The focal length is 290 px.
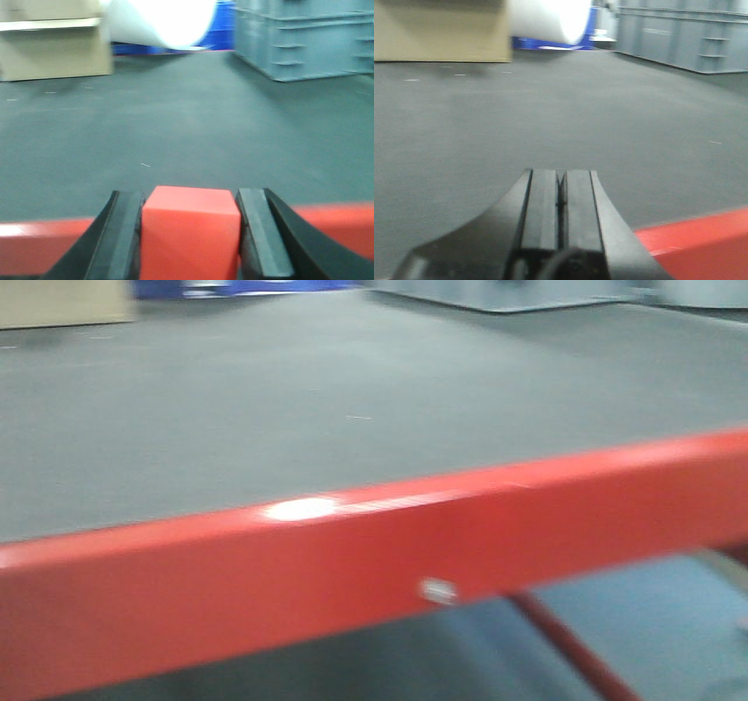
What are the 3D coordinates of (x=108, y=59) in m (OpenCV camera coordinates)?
(-0.320, -0.291, 1.187)

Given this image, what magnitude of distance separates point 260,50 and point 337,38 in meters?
0.274

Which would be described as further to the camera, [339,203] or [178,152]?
[178,152]

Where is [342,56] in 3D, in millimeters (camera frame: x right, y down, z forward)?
(570, -272, 1065)

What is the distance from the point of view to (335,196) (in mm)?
530

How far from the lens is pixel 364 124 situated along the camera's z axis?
0.763 metres

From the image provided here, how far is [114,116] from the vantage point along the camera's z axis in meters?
0.902

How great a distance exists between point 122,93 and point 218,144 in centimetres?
51.5

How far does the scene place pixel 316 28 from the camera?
39.79 inches

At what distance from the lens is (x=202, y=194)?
0.358ft

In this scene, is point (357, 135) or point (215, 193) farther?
point (357, 135)

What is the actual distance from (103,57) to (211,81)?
0.495 m

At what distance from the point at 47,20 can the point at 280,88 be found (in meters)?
0.974

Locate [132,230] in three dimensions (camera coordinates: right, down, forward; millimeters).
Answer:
(-16, 29, 83)

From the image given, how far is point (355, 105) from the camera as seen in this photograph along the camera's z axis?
87.0 centimetres

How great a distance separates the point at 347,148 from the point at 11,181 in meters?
0.756

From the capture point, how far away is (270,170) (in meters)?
0.611

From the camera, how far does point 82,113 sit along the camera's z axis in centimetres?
93.9

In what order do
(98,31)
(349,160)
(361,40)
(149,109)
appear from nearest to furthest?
(349,160) → (149,109) → (361,40) → (98,31)

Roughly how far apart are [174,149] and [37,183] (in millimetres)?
307

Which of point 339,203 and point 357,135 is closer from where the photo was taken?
point 339,203

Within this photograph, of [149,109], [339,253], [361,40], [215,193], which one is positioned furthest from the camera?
[361,40]

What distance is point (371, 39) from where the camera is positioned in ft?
3.409
